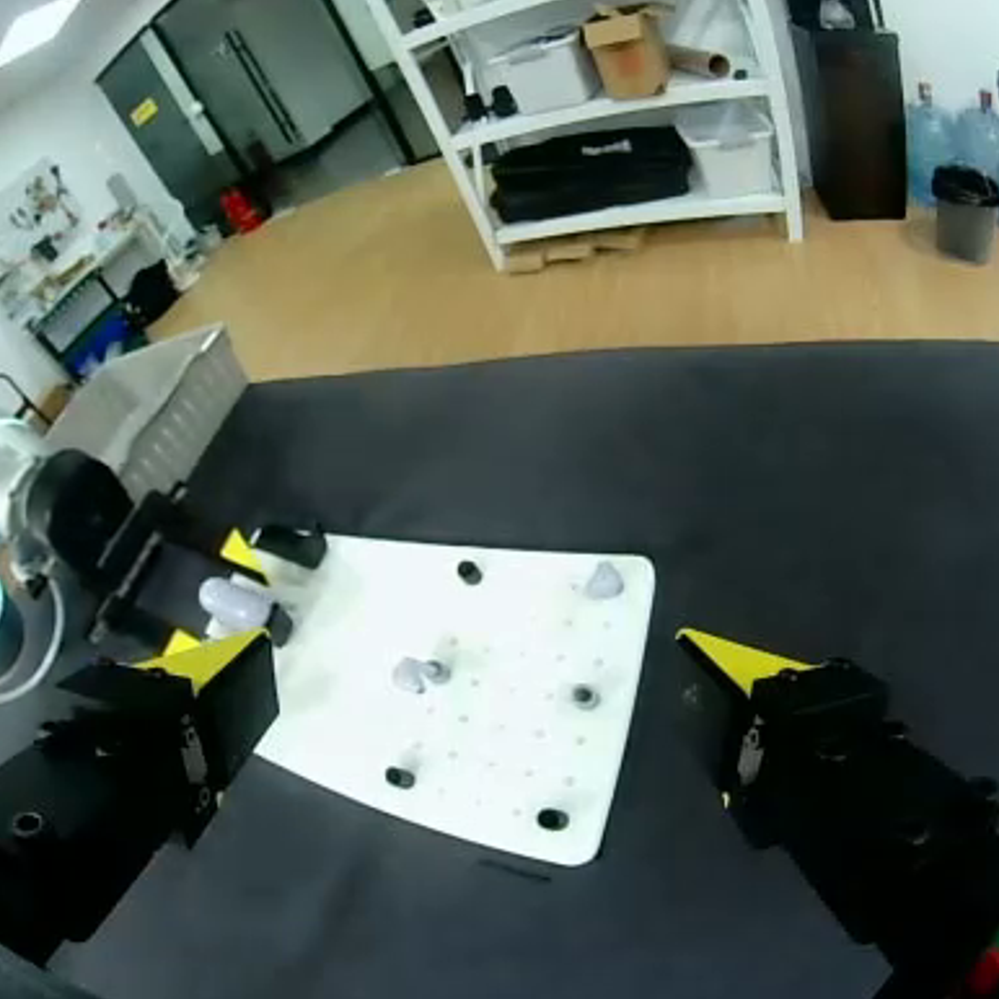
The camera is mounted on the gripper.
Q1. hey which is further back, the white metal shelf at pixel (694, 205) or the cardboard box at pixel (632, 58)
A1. the white metal shelf

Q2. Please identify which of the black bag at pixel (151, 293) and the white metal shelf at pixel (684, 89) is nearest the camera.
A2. the white metal shelf

